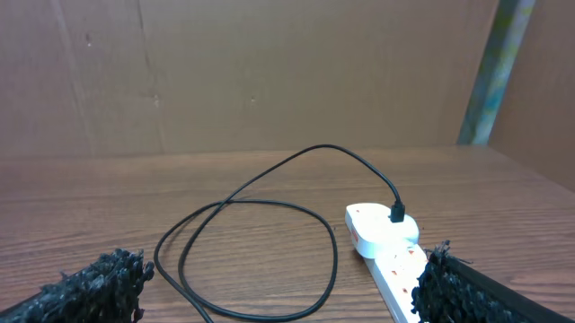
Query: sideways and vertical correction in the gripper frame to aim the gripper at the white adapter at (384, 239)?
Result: Right by 10.3 cm / down by 13.2 cm
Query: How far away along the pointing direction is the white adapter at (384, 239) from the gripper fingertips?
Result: Approx. 17.3 cm
